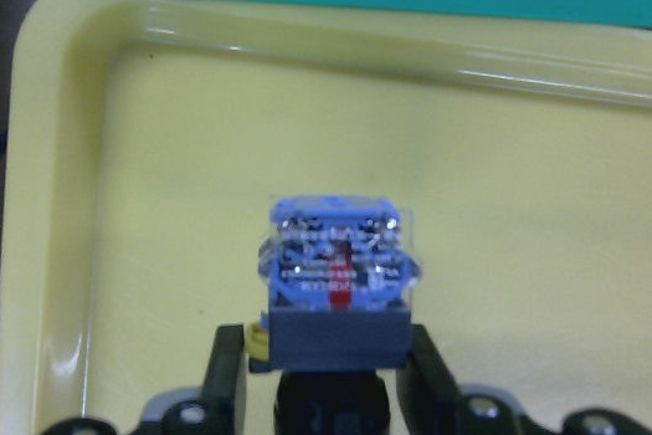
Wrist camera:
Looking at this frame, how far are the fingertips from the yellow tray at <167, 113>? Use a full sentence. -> Right now, the yellow tray at <167, 113> is 10.1 centimetres from the gripper tips.
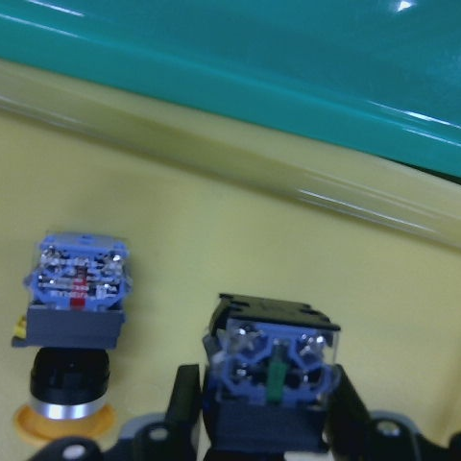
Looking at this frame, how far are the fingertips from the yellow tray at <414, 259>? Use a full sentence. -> Right now, the yellow tray at <414, 259> is 11.1 centimetres from the gripper tips.
